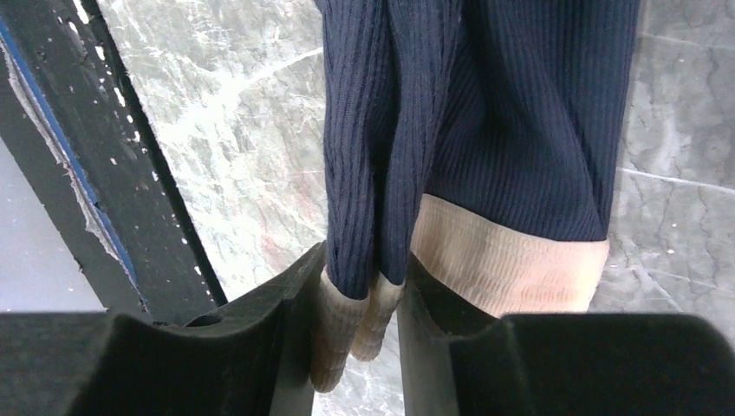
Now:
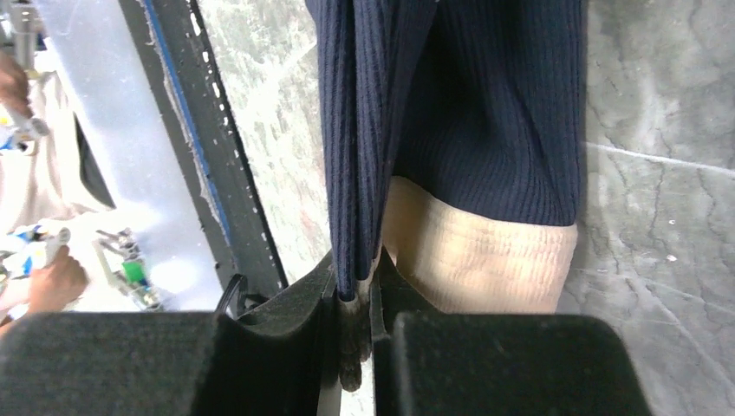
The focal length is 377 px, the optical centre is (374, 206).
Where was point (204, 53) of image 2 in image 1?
[98, 48]
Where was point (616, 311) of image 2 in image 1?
[622, 295]
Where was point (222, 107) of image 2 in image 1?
[130, 118]
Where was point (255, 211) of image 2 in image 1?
[184, 242]
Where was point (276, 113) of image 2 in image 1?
[231, 130]
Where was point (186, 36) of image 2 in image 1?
[59, 22]
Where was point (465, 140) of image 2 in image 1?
[511, 167]
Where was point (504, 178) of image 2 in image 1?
[554, 201]
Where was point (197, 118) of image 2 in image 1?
[74, 130]
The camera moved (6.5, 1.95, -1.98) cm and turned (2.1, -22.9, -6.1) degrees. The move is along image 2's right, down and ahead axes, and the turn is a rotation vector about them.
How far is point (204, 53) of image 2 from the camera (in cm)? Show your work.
Match in image 1: (98, 48)
Lens distortion: small
Corrected for the turn = (98, 48) rotated by (-2.1, 22.9, 6.1) degrees = (300, 72)
Parallax in x = 300 − 204 = 96 px
Pixels from centre = 300 − 374 = -74 px
Depth = (focal length × move right − pixels from centre × move ahead) ÷ parallax = (377 × 6.5 − (-74) × (-1.98)) ÷ 96 = (2450.5 − 146.52) ÷ 96 = 2303.98 ÷ 96 = 24.0 cm
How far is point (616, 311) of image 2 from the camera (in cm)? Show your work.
Match in image 1: (622, 295)
Lens distortion: small
Corrected for the turn = (622, 295) rotated by (-2.1, 22.9, 6.1) degrees = (923, 408)
Parallax in x = 923 − 616 = 307 px
Pixels from centre = 923 − 374 = 549 px
Depth = (focal length × move right − pixels from centre × move ahead) ÷ parallax = (377 × 6.5 − 549 × (-1.98)) ÷ 307 = (2450.5 − (-1087.02)) ÷ 307 = 3537.52 ÷ 307 = 11.5 cm
